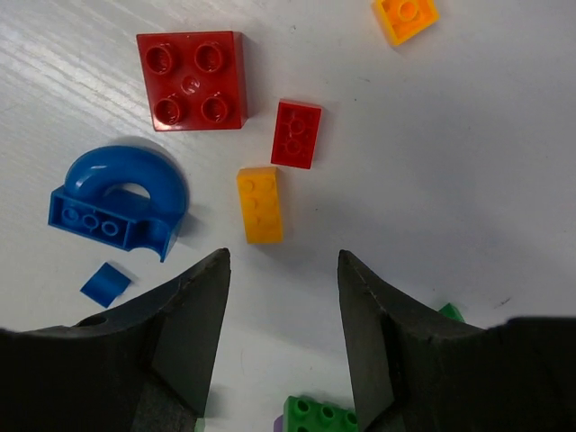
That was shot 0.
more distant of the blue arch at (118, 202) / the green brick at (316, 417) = The green brick
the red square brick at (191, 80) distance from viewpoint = 11.8 cm
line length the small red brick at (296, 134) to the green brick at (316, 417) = 16.7 cm
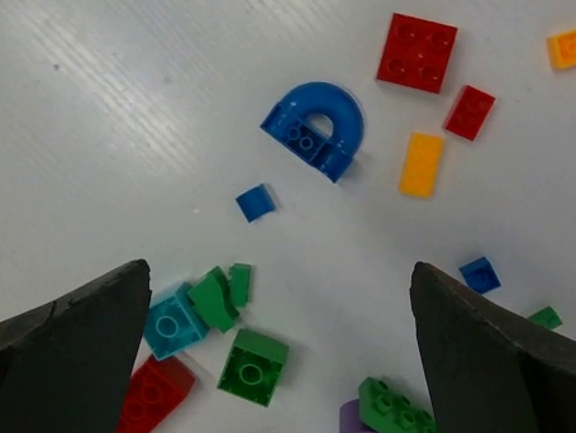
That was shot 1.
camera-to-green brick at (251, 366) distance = 28.8 cm
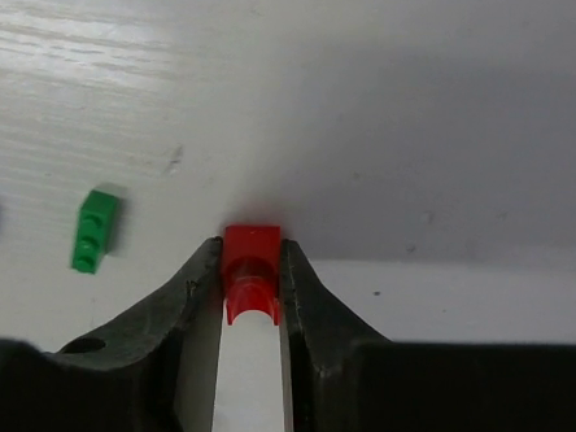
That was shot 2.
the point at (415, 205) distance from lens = 14.2 cm
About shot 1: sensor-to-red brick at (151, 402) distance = 29.5 cm
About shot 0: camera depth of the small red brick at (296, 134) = 13.3 cm
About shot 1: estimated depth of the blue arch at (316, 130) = 24.8 cm
